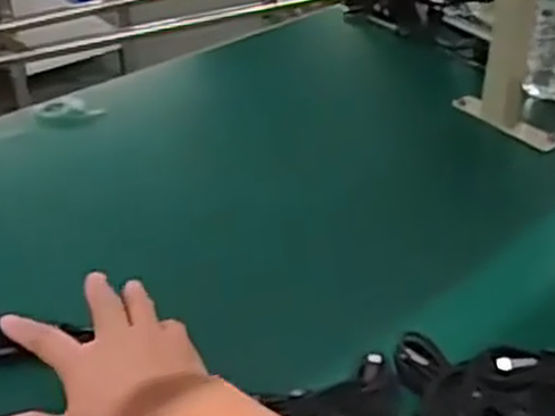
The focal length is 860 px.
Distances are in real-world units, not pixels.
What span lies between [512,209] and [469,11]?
1.213ft

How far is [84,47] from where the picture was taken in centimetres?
235.7

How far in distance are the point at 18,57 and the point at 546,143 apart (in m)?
1.677

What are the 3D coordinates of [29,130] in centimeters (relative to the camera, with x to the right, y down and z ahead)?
(-24.1, -7.7, 88.2)

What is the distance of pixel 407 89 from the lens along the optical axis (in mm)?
1002

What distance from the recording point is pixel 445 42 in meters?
1.048

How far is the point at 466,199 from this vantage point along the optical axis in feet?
2.883

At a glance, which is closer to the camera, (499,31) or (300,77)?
(499,31)

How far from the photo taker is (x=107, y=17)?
2.410 meters

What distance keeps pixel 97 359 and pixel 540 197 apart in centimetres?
48.0

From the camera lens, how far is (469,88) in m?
0.941

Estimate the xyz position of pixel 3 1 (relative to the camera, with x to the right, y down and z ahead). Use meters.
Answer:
(-0.677, -0.519, 2.246)

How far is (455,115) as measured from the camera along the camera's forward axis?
3.069 feet

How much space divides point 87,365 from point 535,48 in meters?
0.580

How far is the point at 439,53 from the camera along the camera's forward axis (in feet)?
3.273

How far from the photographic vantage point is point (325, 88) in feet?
3.494

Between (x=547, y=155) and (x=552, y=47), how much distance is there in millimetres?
120

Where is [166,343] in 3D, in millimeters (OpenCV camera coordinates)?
(-65, 81, 529)

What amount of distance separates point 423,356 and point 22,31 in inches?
76.23
